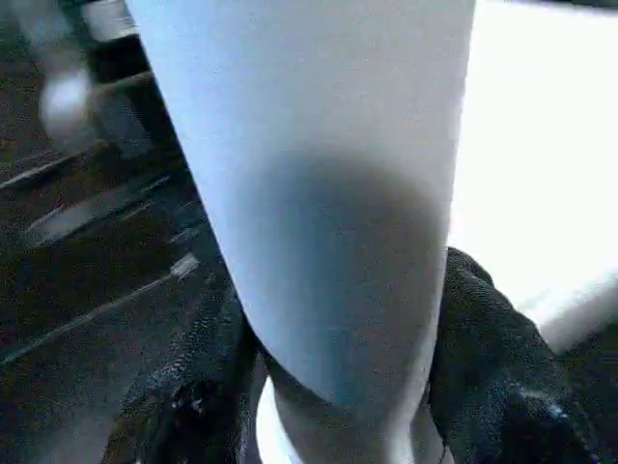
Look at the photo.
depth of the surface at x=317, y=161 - 5 cm
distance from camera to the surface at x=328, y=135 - 5 cm
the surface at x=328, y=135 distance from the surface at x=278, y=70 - 1 cm
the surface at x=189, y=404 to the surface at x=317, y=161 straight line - 4 cm
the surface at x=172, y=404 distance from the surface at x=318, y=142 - 5 cm
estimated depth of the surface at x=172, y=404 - 6 cm
